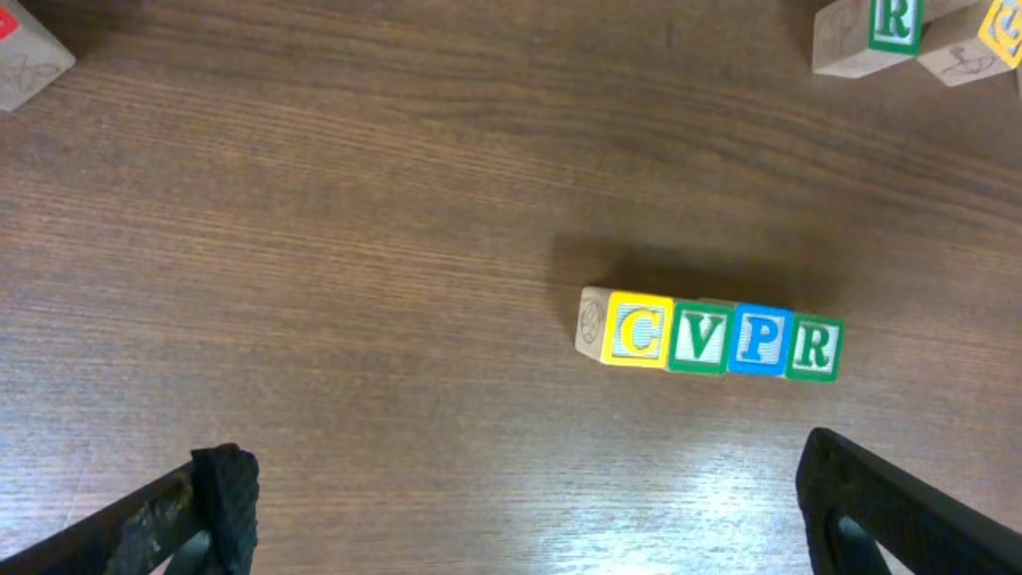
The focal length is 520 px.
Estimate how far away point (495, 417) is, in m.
0.233
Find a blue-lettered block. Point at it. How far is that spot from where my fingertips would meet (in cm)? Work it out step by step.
Where the fingertips would meet: pixel (507, 472), depth ~ 9.5 cm
Blue-lettered block: pixel (760, 342), depth ~ 22.7 cm
Forward = object depth - fingertip depth = 22.7 - 9.5 = 13.2 cm
Right of the fingertips ~ 11.0 cm
Down from the fingertips ~ -1.0 cm
Straight-line distance = sqrt(forward**2 + right**2 + down**2) = sqrt(13.2**2 + 11.0**2 + (-1.0)**2) = 17.2 cm
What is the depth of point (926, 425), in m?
0.296
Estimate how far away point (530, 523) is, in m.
0.241
